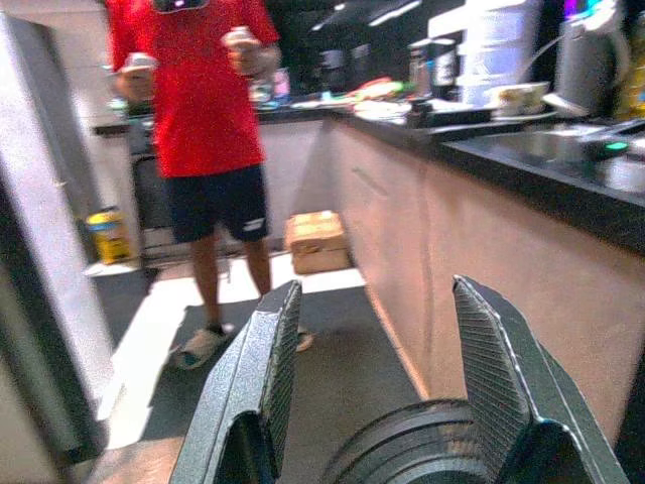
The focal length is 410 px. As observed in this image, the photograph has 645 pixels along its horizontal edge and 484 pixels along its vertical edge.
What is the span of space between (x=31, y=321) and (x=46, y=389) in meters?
0.165

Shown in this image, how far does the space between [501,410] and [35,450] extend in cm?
111.8

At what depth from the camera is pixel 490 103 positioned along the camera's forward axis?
4.769 feet

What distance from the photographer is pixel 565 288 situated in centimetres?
53.0

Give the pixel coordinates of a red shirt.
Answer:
(197, 91)

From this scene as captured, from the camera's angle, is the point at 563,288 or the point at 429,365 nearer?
the point at 563,288

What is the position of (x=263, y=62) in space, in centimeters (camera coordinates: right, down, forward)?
(-15.6, -46.6, 107.7)

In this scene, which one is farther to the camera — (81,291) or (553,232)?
(81,291)

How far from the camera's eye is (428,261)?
3.335ft

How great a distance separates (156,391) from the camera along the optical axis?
1199mm

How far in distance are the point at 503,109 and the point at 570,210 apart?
0.979 metres

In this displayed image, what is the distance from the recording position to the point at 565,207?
506 millimetres

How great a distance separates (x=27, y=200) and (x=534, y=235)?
980 millimetres

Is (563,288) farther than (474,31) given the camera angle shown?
No

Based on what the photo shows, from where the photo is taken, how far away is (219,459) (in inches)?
2.59

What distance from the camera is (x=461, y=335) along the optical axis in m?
0.099

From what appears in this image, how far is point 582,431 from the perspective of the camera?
64 mm

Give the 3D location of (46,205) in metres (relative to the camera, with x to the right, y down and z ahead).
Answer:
(-0.626, -0.078, 0.932)
